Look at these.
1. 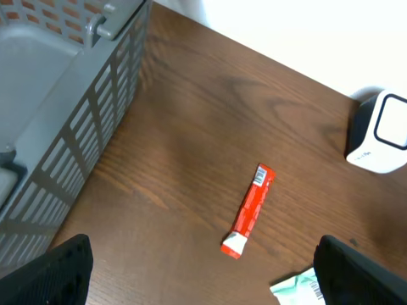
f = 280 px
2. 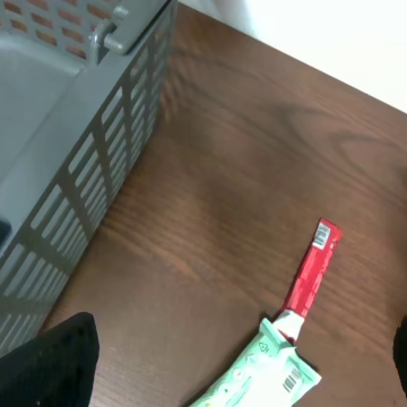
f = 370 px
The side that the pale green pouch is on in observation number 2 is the right.
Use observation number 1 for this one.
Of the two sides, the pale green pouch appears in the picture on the right.
